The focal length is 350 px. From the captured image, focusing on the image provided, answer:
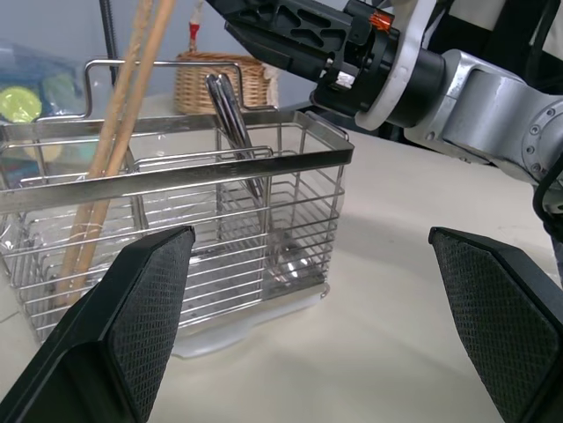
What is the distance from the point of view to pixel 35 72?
0.405 metres

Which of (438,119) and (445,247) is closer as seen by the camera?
(445,247)

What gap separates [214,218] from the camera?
0.692 feet

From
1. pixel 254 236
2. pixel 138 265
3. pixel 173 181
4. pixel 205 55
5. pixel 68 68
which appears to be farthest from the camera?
pixel 205 55

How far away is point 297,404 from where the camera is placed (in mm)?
218

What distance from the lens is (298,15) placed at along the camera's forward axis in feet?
0.551

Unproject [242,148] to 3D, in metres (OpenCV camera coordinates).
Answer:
(-0.028, -0.045, 0.243)

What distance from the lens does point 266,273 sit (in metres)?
0.257

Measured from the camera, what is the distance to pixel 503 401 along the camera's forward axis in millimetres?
69

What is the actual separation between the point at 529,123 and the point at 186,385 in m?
0.258

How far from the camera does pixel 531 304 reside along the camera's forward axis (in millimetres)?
62

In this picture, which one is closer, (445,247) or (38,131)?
(445,247)

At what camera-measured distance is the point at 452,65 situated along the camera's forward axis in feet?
0.619

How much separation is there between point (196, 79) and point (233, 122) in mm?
441

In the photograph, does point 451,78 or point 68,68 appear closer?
point 451,78

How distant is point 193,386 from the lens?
225mm

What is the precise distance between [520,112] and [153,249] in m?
0.206

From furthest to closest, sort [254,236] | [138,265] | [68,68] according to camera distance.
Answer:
[68,68] > [254,236] > [138,265]

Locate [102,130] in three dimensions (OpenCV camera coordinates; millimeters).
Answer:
(-109, -50, 209)

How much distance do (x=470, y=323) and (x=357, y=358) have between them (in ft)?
0.616

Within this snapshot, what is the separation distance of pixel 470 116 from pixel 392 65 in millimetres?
53

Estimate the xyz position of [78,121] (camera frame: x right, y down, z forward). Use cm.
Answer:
(-12.0, -5.4, 20.4)

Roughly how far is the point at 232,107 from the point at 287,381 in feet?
0.614
